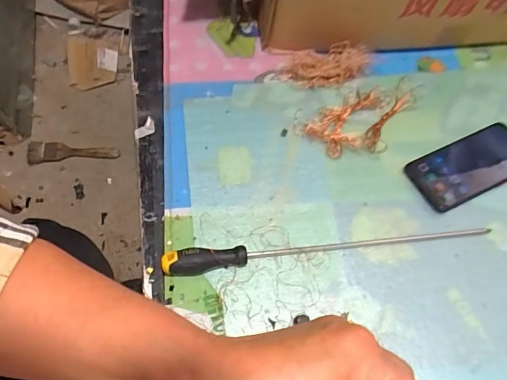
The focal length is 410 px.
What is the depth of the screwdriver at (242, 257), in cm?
48.1
